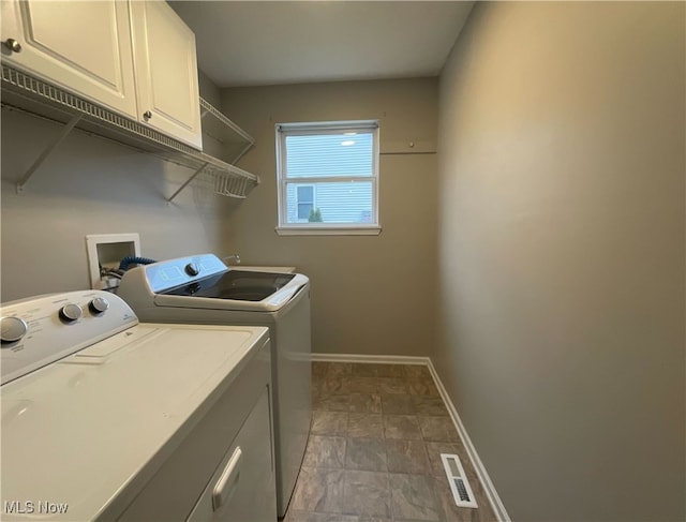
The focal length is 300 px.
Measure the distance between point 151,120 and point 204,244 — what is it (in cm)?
116

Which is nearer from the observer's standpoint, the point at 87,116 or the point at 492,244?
the point at 87,116

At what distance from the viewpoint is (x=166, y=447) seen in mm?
490

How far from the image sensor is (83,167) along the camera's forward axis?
4.02ft

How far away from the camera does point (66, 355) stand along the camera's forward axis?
819 millimetres

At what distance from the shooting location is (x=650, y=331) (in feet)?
2.04

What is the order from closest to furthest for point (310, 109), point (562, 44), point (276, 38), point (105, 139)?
1. point (562, 44)
2. point (105, 139)
3. point (276, 38)
4. point (310, 109)

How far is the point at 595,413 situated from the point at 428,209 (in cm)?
192

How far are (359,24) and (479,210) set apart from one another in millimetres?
1280

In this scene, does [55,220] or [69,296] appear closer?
[69,296]

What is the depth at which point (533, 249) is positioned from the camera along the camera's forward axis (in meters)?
1.06

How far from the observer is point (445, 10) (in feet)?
5.33

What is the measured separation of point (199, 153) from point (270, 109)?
1.14 metres

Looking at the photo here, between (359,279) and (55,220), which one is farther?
(359,279)

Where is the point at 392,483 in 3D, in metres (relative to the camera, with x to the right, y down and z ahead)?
(0.25, 1.10, 1.47)

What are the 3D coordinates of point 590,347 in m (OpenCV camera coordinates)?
(0.66, 0.23, 0.79)

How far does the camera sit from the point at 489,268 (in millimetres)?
1431

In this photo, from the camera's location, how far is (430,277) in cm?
256

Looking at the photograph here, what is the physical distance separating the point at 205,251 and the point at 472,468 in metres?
2.15

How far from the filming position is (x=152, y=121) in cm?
117

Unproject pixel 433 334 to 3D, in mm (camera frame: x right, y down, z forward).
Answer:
(781, 638, 2562)

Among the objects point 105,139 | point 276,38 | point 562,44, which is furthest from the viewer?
point 276,38

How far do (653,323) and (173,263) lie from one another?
1.67 metres
